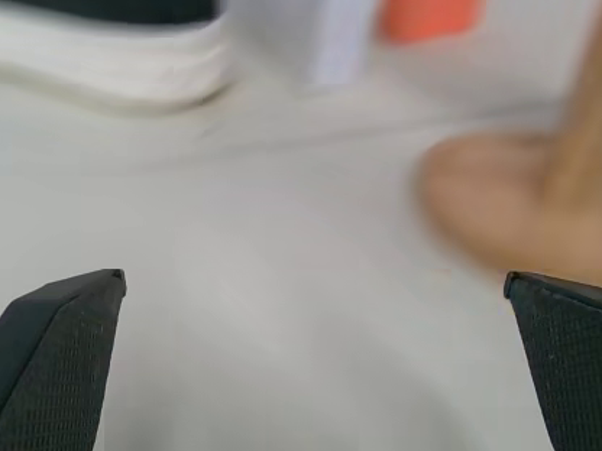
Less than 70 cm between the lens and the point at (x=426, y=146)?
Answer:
Yes
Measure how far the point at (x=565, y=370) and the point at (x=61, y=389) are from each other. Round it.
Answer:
7 cm
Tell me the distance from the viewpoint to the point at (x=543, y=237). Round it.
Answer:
22 cm
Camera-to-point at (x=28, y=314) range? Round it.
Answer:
7 cm
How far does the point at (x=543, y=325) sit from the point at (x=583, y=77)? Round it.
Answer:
18 cm
